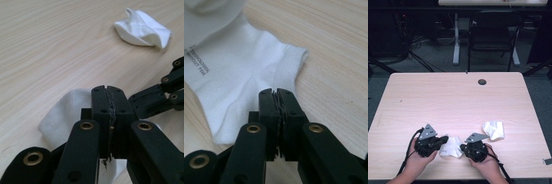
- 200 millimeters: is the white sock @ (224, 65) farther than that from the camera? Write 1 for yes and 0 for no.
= 0
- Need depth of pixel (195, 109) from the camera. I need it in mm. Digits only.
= 115
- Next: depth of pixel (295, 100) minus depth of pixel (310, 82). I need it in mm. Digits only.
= -43
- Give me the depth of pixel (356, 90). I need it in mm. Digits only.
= 124
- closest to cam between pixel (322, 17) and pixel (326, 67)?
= pixel (326, 67)
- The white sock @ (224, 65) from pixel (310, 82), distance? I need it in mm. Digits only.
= 65
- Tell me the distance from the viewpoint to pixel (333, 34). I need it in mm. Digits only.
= 151
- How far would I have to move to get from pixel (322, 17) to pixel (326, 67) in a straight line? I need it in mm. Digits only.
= 59
